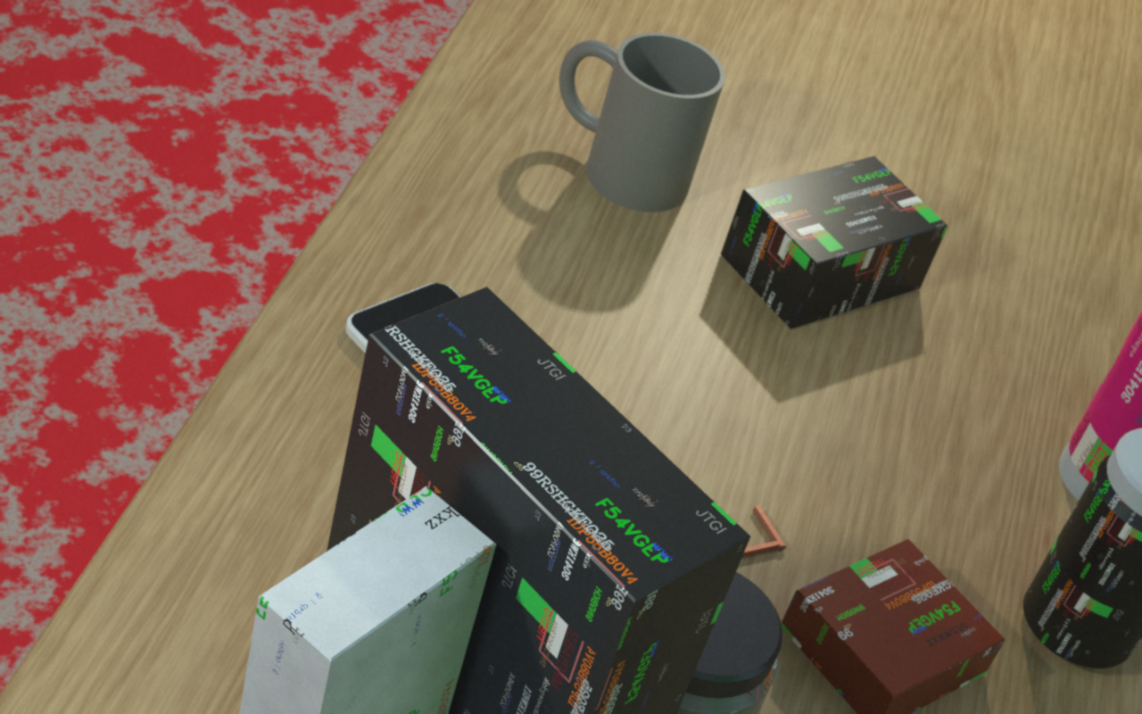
**What's the camera's distance to the mug at pixel (645,119)? A rough figure will do. Answer in a sentence.**
The distance between the camera and the mug at pixel (645,119) comes out to 113 centimetres.

**What's the camera's distance to the surface at (990,639)? A rough figure will do. Answer in a sentence.**
The distance between the camera and the surface at (990,639) comes out to 94 centimetres.

**What's the camera's distance to the box at pixel (554,509)? A rough figure will do. Answer in a sentence.**
The distance between the camera and the box at pixel (554,509) comes out to 70 centimetres.

**What's the camera's distance to the surface at (859,46)? A rough figure will do. Answer in a sentence.**
The distance between the camera and the surface at (859,46) comes out to 138 centimetres.

**What's the camera's distance to the surface at (51,421)? A rough figure will do. Answer in a sentence.**
The distance between the camera and the surface at (51,421) comes out to 192 centimetres.

**What's the camera's distance to the surface at (408,256)? A rough figure will do. Answer in a sentence.**
The distance between the camera and the surface at (408,256) comes out to 110 centimetres.

**What's the distance to the surface at (306,253) from the camera position? A rough figure will do. Answer in a sentence.**
The camera is separated from the surface at (306,253) by 108 centimetres.

